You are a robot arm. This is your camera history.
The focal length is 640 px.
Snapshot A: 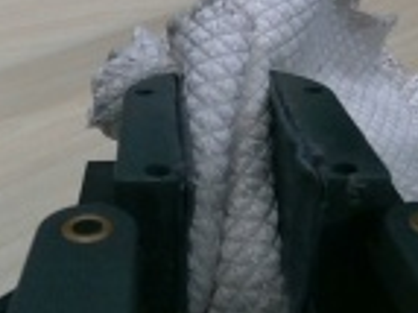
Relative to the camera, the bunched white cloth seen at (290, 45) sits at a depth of 11.2 cm.
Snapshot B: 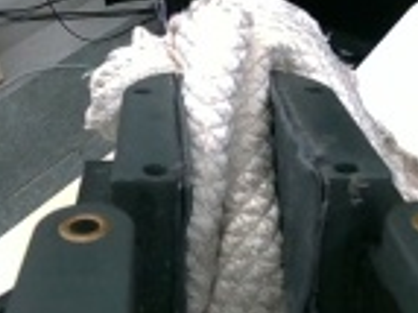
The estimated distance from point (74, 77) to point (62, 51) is 16.1 cm.
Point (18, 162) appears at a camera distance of 158.2 cm.
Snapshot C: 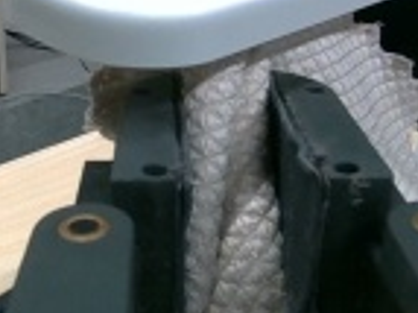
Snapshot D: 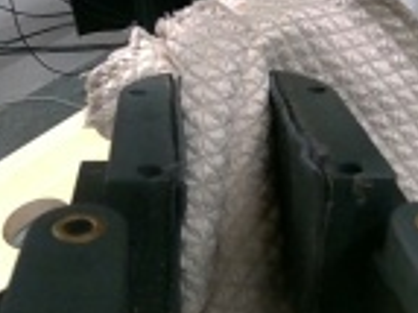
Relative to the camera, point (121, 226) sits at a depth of 7.0 cm.
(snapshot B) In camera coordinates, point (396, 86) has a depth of 16.7 cm.
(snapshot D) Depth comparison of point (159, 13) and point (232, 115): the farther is point (159, 13).
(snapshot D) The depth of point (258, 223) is 9.3 cm.
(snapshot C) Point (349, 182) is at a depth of 7.4 cm.
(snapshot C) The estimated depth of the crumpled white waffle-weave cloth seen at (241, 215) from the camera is 8.9 cm.
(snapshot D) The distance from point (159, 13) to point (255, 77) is 153.9 cm.
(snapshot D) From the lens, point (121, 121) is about 8.9 cm away.
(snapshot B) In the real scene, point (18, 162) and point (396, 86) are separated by 151.0 cm, point to point.
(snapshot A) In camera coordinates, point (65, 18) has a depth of 43.0 cm.
